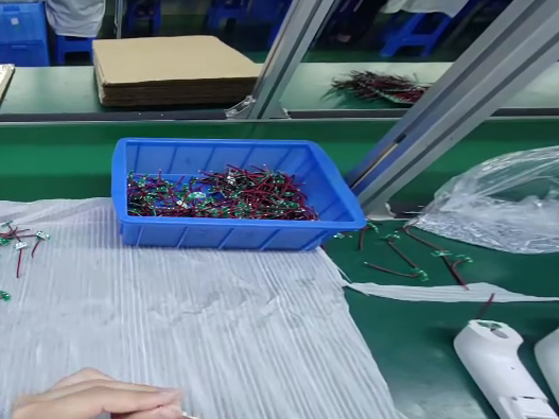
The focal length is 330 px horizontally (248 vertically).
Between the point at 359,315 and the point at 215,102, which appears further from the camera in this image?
the point at 215,102

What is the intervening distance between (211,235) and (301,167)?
0.184 m

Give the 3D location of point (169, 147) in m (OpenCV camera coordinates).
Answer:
(-0.125, -0.109, 0.438)

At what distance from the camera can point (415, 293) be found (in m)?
0.444

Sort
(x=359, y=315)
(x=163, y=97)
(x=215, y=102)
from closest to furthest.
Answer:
1. (x=359, y=315)
2. (x=163, y=97)
3. (x=215, y=102)

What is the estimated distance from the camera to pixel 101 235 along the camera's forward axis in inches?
13.94

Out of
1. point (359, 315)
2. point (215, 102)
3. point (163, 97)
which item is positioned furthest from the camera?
point (215, 102)

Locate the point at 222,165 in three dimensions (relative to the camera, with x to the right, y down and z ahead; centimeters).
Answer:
(-6.8, -7.9, 48.2)

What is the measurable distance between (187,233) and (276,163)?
0.650 feet

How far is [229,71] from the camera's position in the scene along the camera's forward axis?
2.378 ft

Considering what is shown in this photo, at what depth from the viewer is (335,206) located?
0.440m

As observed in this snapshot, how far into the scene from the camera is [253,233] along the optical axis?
391mm

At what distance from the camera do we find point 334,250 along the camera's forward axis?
0.465m

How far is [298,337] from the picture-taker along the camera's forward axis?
1.124ft

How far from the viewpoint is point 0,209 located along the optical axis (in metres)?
0.311

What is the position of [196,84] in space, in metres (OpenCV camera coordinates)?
(-0.148, -0.313, 0.699)

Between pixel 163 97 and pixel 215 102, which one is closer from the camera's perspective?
pixel 163 97

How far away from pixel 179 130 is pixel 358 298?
1.635 feet

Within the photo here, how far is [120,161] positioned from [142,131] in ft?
1.096

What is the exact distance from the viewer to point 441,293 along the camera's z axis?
1.504ft

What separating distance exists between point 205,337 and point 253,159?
12.10 inches

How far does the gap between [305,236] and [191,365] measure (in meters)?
0.213
